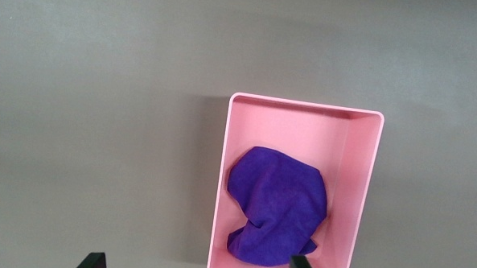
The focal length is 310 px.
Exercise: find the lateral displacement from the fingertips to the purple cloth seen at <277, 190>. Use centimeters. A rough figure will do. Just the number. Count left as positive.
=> -12
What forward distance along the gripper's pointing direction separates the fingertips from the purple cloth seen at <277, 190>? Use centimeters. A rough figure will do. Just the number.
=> 40
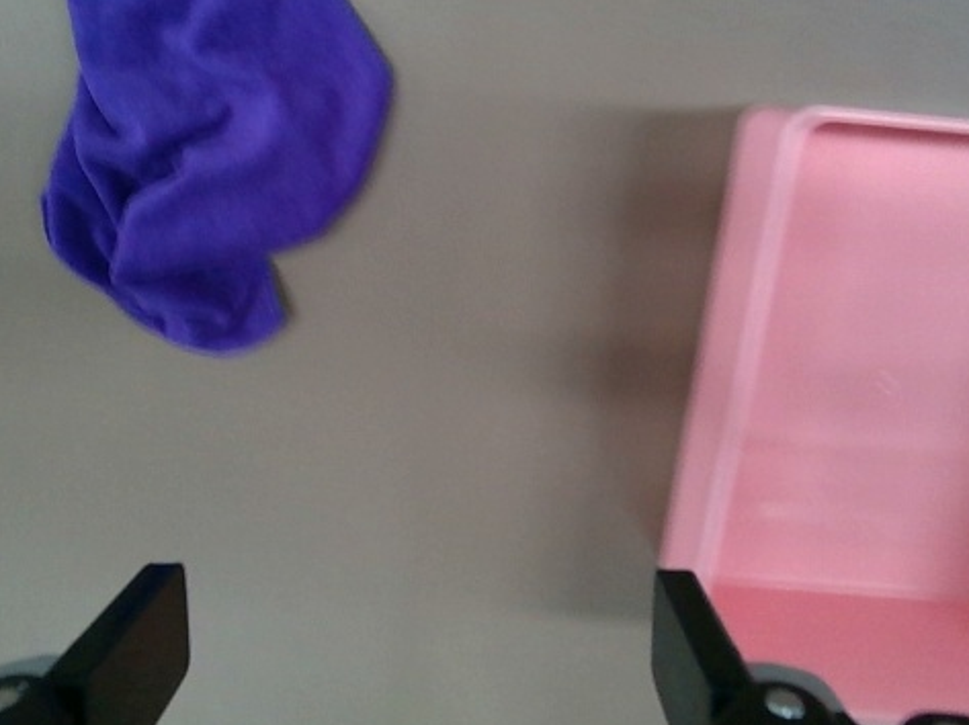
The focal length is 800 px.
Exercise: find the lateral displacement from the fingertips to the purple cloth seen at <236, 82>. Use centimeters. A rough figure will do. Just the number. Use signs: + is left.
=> 11
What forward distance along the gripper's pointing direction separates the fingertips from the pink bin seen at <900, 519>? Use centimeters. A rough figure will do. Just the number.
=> 31
